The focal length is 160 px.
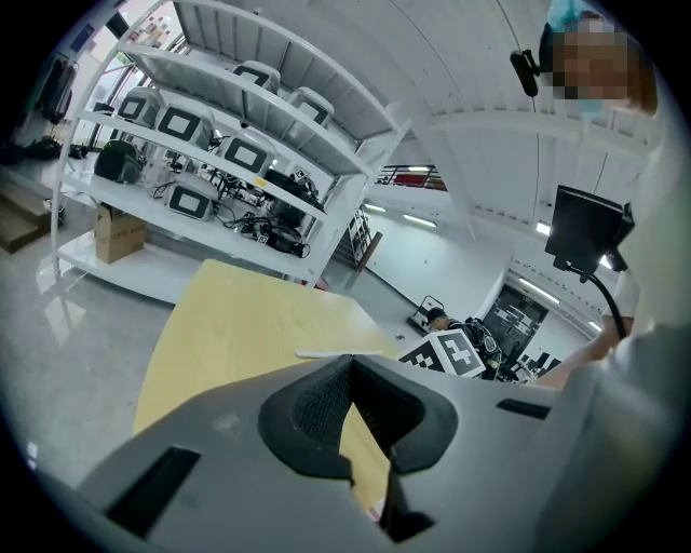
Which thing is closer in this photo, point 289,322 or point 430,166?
point 289,322

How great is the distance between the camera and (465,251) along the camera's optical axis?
3.703 meters

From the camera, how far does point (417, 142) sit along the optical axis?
11.456ft

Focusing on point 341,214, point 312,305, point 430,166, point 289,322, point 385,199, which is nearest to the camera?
point 289,322

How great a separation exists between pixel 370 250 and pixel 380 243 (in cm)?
156.4

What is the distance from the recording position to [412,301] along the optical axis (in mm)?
4434

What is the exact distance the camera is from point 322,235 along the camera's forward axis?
140.8cm

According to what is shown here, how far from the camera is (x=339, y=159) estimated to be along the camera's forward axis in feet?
3.342

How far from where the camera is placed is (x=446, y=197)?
10.441ft

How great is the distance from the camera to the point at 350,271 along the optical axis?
4371mm

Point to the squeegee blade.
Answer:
(337, 353)

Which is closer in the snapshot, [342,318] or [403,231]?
[342,318]

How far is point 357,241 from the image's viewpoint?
505.9 cm

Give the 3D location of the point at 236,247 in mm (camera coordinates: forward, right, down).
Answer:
(843, -652, -176)

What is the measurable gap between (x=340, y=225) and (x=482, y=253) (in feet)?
13.431

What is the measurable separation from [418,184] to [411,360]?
16.969 ft

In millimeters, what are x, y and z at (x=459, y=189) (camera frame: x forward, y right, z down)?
(2310, 1908, -1528)

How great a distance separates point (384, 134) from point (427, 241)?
13.478ft
